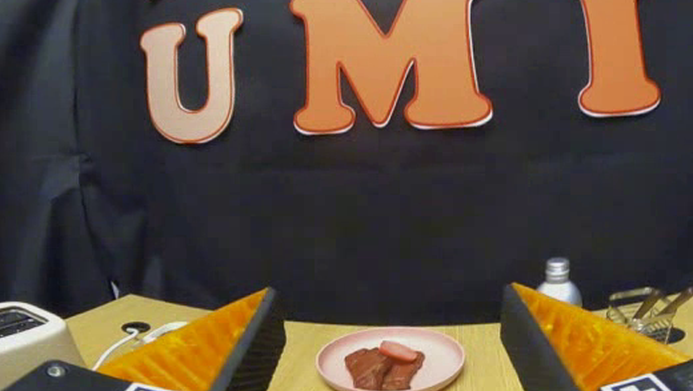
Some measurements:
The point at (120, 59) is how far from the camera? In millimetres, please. 1012 mm
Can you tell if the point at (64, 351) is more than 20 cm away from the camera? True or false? true
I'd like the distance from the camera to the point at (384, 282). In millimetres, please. 823 mm
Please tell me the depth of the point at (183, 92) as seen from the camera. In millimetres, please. 942 mm
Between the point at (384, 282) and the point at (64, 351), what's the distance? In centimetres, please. 58.8 cm
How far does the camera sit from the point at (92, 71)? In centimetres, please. 104.6 cm
